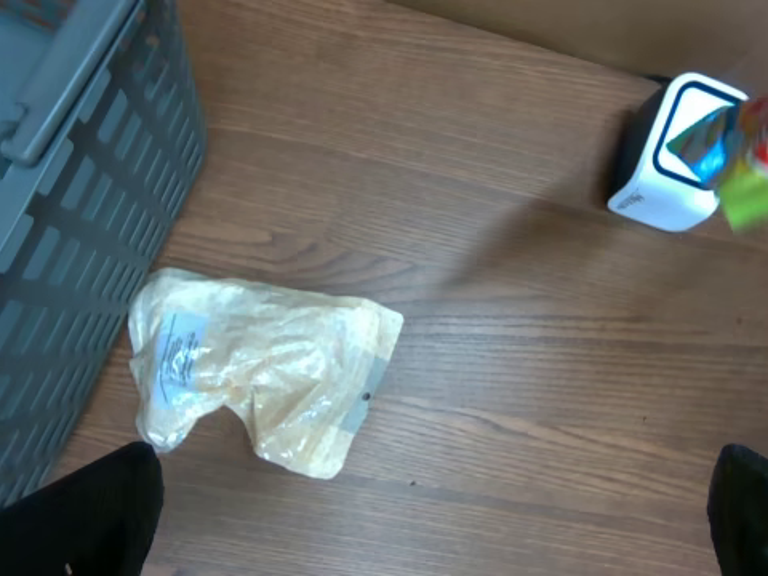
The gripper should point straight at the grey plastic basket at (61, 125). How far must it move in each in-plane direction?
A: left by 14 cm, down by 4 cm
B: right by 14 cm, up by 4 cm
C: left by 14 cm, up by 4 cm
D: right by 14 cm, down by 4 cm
C: left by 14 cm, up by 4 cm
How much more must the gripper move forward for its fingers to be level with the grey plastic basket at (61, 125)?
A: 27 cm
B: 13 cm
B: 13 cm
